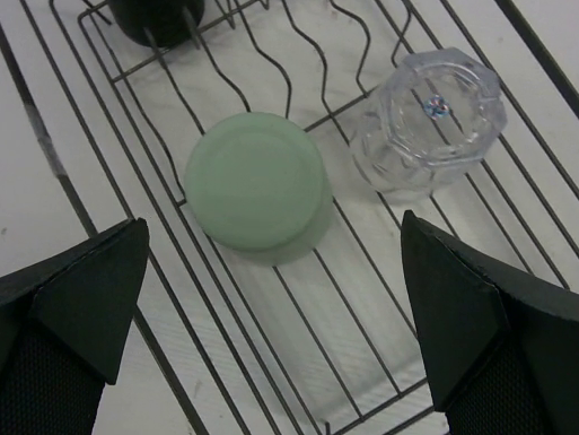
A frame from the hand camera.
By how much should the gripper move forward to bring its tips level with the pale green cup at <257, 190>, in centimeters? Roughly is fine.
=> Something like 4 centimeters.
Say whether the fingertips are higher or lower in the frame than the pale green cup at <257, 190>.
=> In the frame, the fingertips appear lower than the pale green cup at <257, 190>.
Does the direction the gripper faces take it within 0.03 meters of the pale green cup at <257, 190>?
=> yes
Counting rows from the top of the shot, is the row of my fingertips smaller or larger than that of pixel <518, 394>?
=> The row number is smaller for the fingertips.
